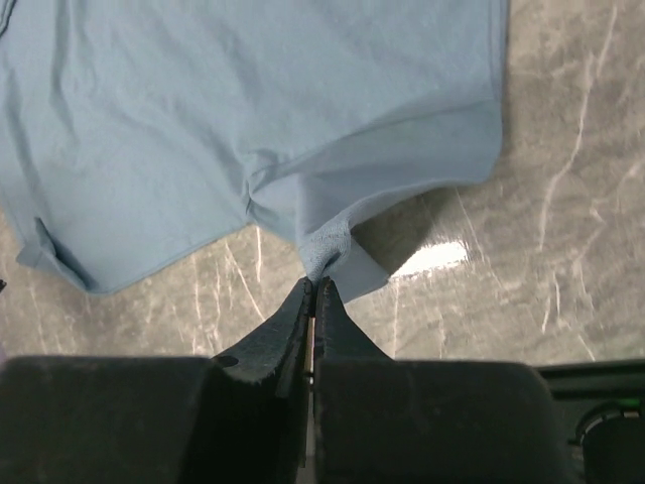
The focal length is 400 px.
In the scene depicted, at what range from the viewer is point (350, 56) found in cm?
26.6

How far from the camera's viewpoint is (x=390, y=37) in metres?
0.251

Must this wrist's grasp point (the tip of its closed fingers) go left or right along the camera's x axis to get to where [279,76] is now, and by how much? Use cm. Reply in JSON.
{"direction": "left", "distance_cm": 3.2}

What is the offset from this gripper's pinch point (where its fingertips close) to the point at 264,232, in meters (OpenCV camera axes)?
(-0.051, -0.025, 0.191)

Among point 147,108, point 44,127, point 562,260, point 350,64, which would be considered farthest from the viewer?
point 44,127

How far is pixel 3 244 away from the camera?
22.23 inches

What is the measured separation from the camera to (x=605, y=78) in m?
0.208

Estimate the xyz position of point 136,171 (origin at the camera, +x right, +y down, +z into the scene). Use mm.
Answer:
(-194, -68, 393)

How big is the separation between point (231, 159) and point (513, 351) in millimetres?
260

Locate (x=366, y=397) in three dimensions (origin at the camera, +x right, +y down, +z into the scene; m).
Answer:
(0.003, 0.013, 0.032)

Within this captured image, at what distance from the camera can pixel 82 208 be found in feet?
1.485

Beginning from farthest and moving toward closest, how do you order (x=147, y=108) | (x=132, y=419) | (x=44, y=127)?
(x=44, y=127)
(x=147, y=108)
(x=132, y=419)

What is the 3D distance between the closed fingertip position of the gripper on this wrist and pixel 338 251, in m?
0.021

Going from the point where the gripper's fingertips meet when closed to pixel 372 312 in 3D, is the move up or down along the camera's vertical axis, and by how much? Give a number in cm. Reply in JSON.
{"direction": "down", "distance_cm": 3.8}

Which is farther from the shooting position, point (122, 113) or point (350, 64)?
point (122, 113)

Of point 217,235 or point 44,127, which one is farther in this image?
point 44,127

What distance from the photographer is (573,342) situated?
24.9cm

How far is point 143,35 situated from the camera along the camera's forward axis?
343mm

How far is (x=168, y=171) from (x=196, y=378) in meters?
0.375

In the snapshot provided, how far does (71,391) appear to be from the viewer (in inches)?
1.27

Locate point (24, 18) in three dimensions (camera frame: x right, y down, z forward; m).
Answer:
(-0.319, -0.231, 0.410)

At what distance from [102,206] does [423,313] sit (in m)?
0.362

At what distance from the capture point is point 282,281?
0.345 m

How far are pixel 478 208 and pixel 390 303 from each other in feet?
0.317

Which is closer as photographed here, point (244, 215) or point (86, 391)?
point (86, 391)

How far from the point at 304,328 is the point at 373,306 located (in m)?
0.217

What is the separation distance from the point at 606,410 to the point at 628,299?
0.068 metres
